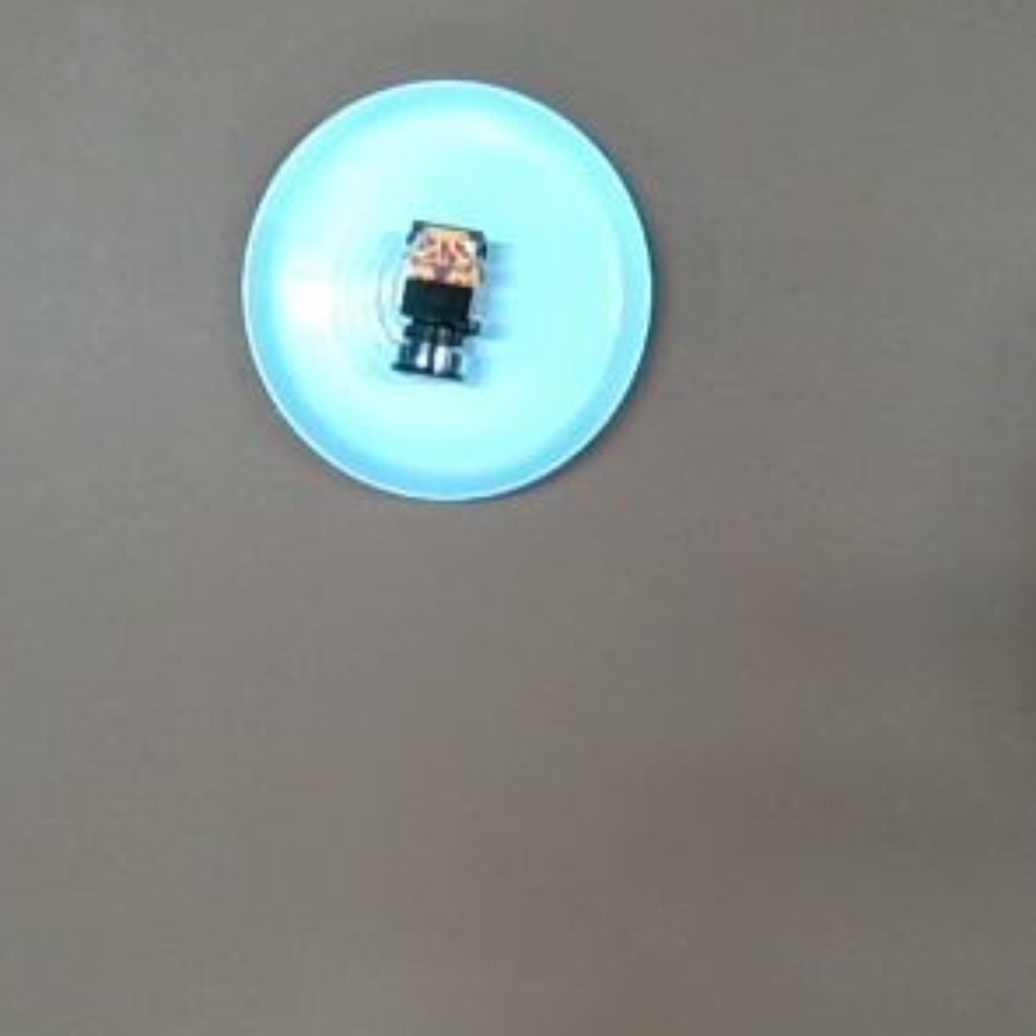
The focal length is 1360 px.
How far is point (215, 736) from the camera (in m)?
0.671
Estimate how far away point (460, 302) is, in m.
0.606
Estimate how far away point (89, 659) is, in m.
0.666
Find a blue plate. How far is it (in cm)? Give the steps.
Pixel: (575, 358)
Edge pixels: (448, 82), (448, 502)
Apparent size = 502 - 82 = 420 px
Physical size ≈ 18.7 cm
Distance = focal length × physical size / apparent size = 1360 × 18.7 / 420 = 60.6 cm
